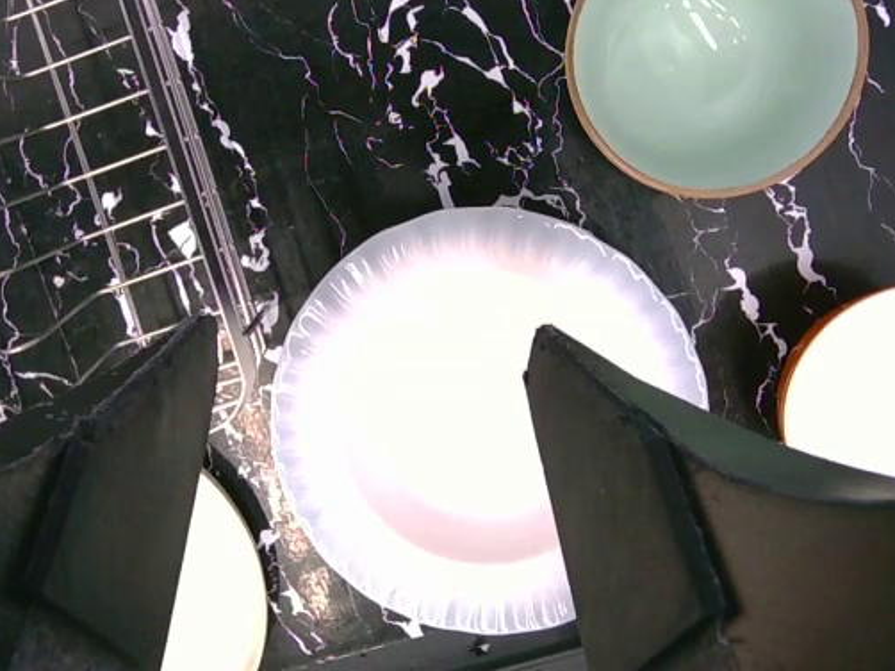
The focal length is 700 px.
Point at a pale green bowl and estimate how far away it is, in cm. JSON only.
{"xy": [719, 49], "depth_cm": 32.6}
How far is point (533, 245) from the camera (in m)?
0.327
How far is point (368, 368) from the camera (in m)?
0.356
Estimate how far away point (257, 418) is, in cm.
39.1
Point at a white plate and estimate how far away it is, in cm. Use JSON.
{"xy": [457, 422], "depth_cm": 36.7}
